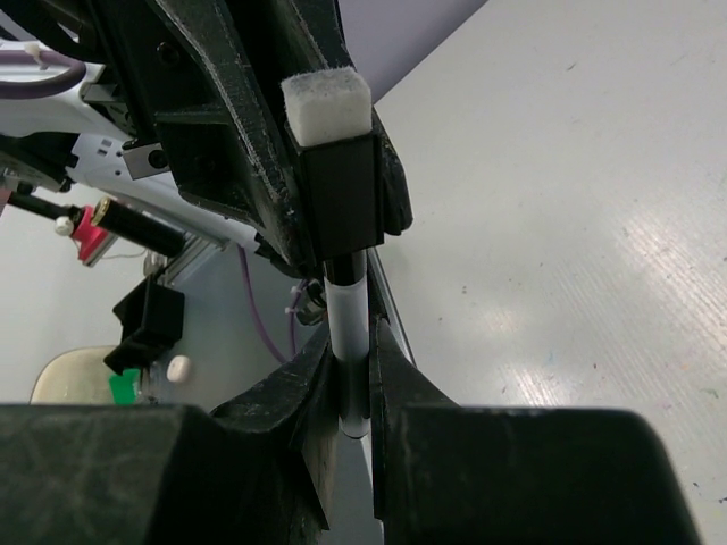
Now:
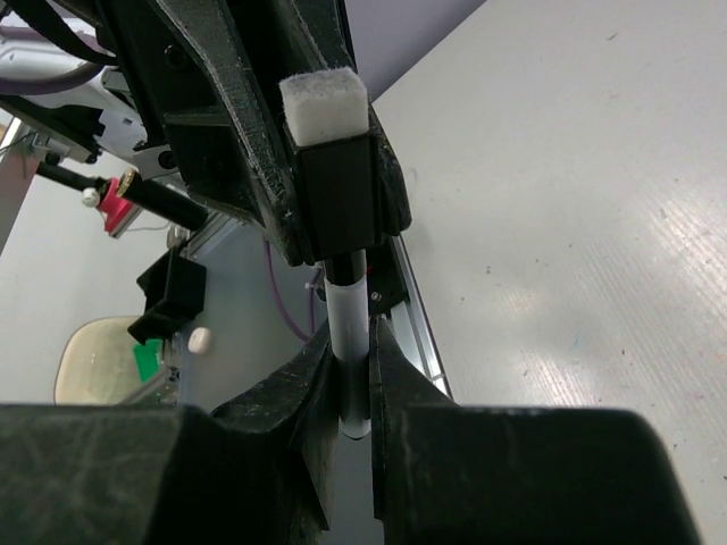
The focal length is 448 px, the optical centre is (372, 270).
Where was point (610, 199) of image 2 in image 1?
[576, 219]
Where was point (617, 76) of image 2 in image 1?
[578, 103]
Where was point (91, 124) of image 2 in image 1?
[63, 155]
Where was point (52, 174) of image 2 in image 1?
[24, 203]
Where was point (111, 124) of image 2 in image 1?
[85, 155]
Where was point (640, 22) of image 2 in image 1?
[596, 53]
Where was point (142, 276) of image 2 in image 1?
[118, 305]
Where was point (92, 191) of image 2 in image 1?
[65, 219]
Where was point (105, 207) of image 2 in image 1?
[78, 235]
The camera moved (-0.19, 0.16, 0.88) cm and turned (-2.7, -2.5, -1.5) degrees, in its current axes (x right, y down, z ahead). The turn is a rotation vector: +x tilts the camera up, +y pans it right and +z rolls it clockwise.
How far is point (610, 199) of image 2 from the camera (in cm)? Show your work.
Same point in image 1: (576, 219)
Lens distortion: small
Corrected for the turn = (576, 219) rotated by (2.7, 2.5, 1.5) degrees = (603, 202)
Disparity in x = 603 - 610 = -7 px, too small to triangulate
Depth by eye ≈ 40.7 cm
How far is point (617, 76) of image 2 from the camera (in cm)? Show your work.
Same point in image 1: (578, 103)
Lens distortion: small
Corrected for the turn = (578, 103) rotated by (2.7, 2.5, 1.5) degrees = (611, 81)
Disparity in x = 611 - 617 = -6 px, too small to triangulate
Depth by eye ≈ 44.8 cm
